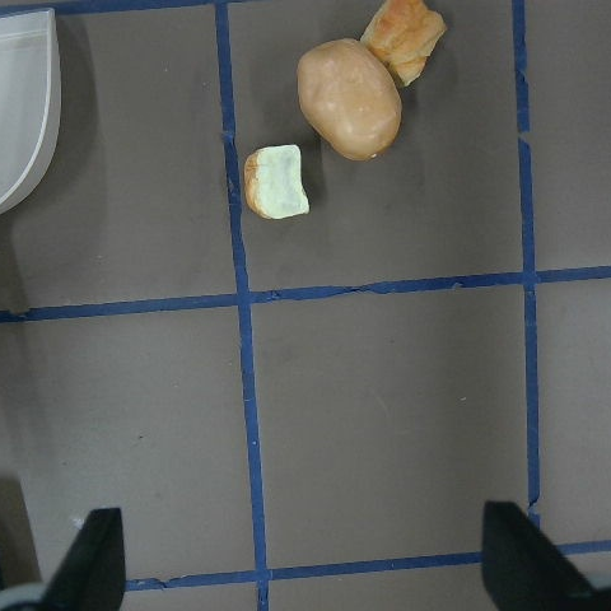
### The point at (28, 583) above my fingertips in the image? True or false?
false

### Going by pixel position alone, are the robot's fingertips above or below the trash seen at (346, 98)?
below

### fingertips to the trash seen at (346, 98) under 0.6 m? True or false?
true

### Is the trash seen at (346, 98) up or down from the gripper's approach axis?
up

